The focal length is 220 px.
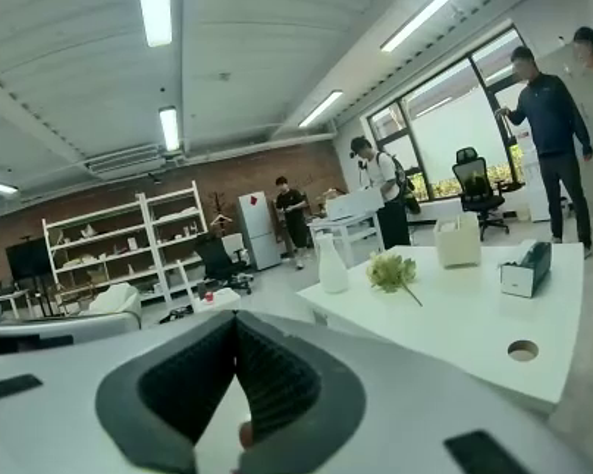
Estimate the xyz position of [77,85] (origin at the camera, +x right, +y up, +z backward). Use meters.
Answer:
(-2.056, 1.456, -1.150)

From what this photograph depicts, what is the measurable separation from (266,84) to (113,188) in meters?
3.444

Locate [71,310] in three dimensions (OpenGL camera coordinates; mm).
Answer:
(-3994, -1575, -2722)

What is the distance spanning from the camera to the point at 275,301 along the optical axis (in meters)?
2.760

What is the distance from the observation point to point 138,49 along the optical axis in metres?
1.189

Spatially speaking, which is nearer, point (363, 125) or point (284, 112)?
point (284, 112)

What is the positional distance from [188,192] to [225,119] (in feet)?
4.858

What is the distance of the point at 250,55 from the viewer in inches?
76.27

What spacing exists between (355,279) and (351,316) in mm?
255

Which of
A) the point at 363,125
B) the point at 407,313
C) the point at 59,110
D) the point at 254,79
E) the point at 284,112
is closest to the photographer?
the point at 407,313

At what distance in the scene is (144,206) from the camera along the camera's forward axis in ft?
10.037

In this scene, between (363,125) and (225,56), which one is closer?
(225,56)

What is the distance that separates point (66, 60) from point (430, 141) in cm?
533.6

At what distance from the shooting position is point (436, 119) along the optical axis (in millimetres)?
3542

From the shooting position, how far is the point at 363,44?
92.58 inches

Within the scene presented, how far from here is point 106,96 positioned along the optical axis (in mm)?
1518

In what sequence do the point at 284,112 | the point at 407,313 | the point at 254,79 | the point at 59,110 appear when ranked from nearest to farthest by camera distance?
the point at 407,313 < the point at 59,110 < the point at 254,79 < the point at 284,112

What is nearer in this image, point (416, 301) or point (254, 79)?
point (416, 301)

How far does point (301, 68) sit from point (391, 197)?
2.037 m

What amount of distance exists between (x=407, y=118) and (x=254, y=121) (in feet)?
9.870

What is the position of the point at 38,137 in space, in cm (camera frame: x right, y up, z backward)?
(-286.3, 107.3, -126.2)

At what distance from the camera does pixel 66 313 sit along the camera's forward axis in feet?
8.448

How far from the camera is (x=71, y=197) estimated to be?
285.4cm
